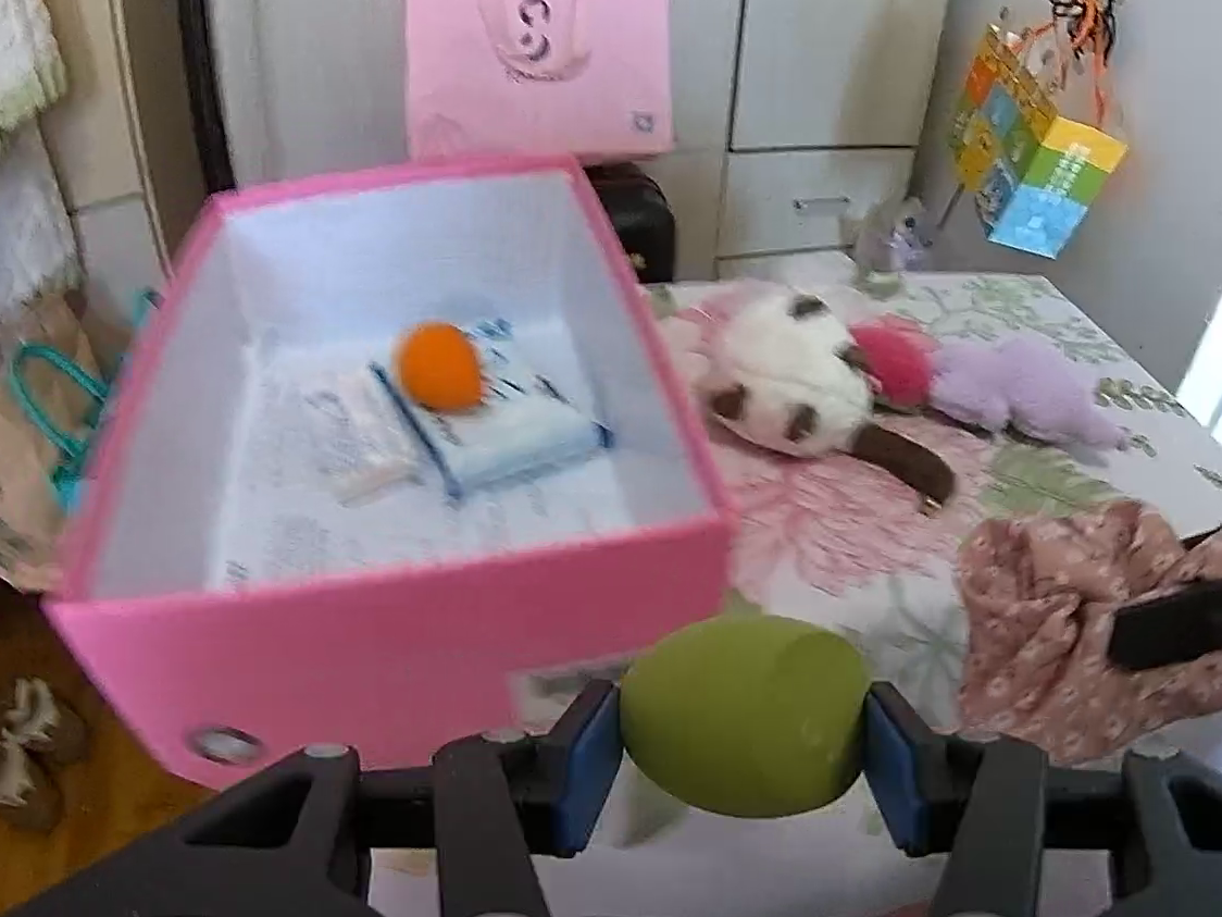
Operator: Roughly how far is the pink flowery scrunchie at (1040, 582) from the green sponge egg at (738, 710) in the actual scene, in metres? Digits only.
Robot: 0.125
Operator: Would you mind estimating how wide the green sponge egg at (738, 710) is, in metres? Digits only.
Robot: 0.041
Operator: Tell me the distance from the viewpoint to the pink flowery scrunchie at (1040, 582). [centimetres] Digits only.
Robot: 21.5
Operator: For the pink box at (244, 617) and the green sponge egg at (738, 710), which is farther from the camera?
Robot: pink box
